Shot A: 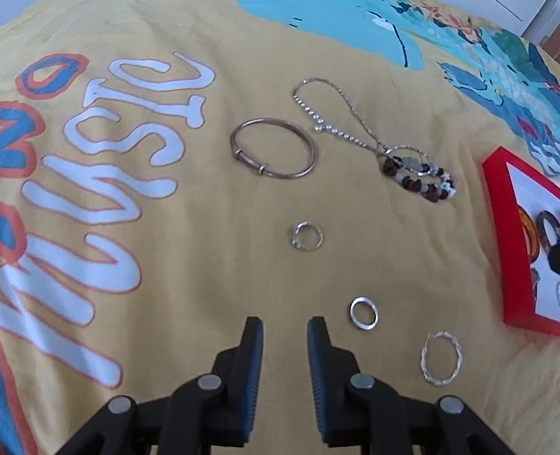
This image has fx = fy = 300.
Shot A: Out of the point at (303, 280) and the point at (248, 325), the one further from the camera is the point at (303, 280).
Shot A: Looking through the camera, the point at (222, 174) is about 20cm away.
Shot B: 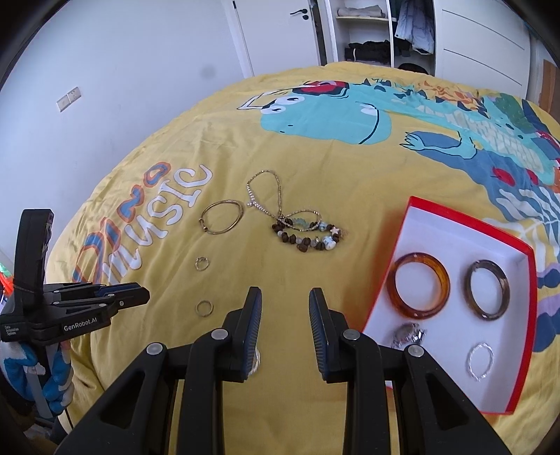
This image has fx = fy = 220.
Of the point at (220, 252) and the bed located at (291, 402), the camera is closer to the bed located at (291, 402).
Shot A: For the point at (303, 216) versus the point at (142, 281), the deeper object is the point at (303, 216).
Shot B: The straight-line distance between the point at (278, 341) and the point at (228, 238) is 15cm.
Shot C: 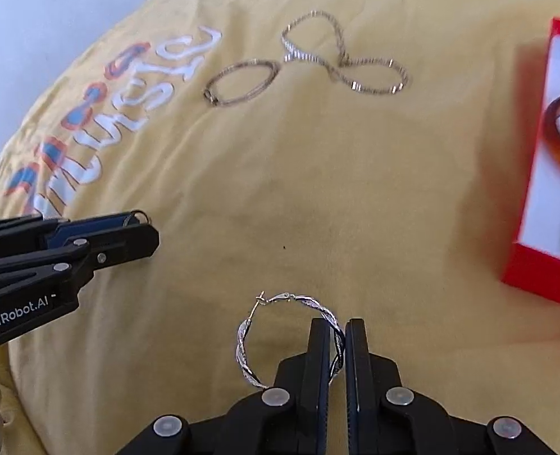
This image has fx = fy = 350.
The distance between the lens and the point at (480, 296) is 13cm.
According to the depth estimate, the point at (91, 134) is 32cm from the camera.
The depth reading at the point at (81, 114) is 37cm.
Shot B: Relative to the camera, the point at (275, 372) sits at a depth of 17cm.
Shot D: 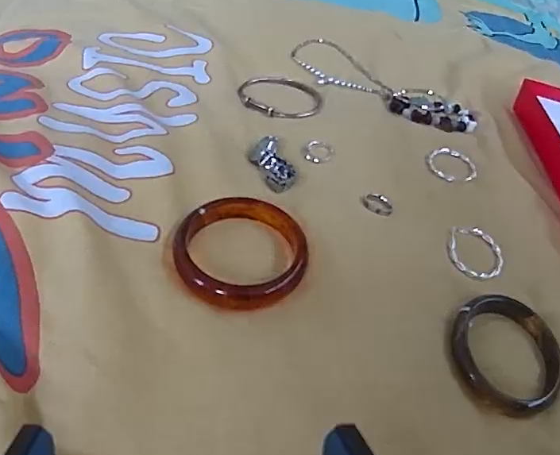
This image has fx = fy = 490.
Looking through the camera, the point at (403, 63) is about 47cm away.
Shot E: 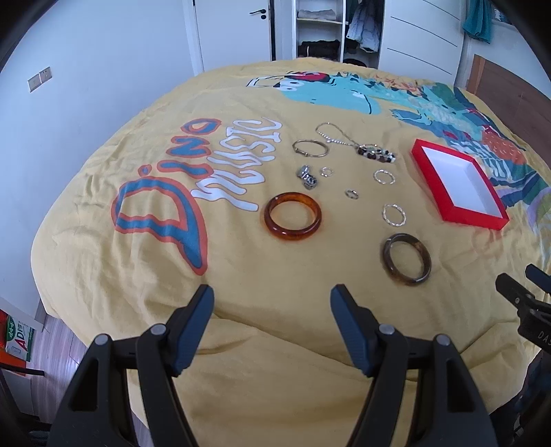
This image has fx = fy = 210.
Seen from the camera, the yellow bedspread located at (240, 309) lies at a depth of 21cm.
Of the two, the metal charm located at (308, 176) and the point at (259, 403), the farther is the metal charm located at (308, 176).
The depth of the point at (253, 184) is 31cm.
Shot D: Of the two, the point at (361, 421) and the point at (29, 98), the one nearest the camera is the point at (361, 421).
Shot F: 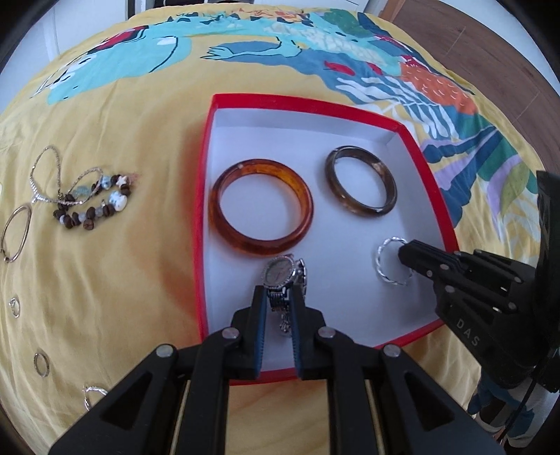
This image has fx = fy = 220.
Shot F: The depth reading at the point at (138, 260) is 12cm.
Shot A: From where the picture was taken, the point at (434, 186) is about 25cm away.
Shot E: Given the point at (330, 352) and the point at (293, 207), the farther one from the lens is the point at (293, 207).
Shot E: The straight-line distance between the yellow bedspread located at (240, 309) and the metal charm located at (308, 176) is 22cm.
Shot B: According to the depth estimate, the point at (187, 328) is 21cm from the camera.
